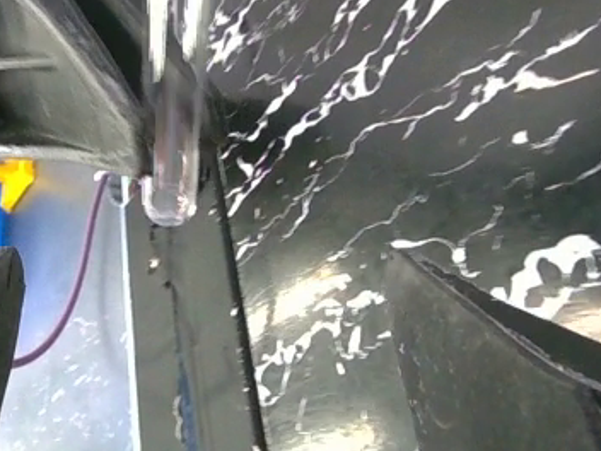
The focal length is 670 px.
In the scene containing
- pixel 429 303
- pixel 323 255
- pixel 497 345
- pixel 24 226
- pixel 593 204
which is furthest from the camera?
pixel 24 226

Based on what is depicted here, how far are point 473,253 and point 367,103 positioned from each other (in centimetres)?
11.3

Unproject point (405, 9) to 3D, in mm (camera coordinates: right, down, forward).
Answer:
(58, -120, 373)

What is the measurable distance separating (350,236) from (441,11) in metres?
0.127

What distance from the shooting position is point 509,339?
96 mm

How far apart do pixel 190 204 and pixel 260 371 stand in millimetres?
266

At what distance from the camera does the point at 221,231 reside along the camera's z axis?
45.6 centimetres

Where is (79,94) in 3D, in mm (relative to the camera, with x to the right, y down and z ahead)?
(-48, -28, 139)

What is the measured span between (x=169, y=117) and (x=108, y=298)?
459mm

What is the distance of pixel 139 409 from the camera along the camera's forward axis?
0.479m

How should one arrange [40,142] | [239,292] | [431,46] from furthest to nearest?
[239,292]
[431,46]
[40,142]

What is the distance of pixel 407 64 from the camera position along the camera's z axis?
364 mm

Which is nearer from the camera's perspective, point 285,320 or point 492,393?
point 492,393

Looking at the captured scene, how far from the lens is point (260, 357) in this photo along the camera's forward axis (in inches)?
15.72

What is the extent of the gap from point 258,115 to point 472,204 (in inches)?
7.44

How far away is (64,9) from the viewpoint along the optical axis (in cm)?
13.8

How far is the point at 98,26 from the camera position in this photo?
15.2 centimetres

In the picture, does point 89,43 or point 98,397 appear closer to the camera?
point 89,43

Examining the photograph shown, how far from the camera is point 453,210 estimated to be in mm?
321

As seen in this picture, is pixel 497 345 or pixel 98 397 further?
pixel 98 397

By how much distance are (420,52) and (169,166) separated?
254 mm

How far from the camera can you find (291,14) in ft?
1.495

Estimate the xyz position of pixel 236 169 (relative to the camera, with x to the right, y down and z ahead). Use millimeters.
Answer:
(-45, -39, 462)
